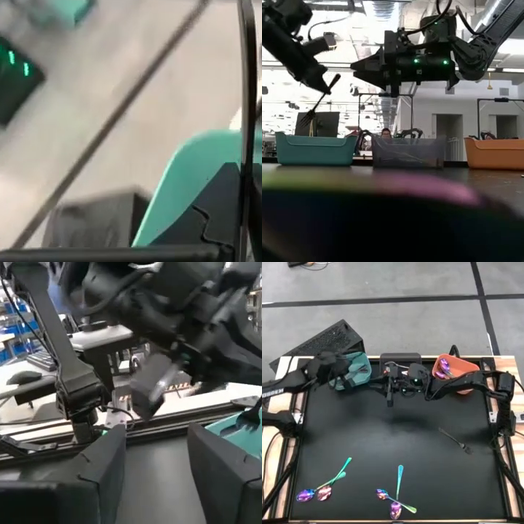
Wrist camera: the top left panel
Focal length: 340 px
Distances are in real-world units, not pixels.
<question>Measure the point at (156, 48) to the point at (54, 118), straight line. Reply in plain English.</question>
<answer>I'd say 77 cm.</answer>
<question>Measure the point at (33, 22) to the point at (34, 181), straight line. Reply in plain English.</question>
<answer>I'd say 181 cm.</answer>
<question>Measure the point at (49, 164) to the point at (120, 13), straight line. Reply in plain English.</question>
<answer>I'd say 121 cm.</answer>
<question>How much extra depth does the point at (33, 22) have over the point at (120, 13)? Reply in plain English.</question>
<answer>76 cm farther.</answer>
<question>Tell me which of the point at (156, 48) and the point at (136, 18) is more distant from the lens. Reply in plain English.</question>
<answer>I'd go with the point at (136, 18).</answer>
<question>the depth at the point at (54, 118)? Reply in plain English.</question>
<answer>About 227 cm.</answer>
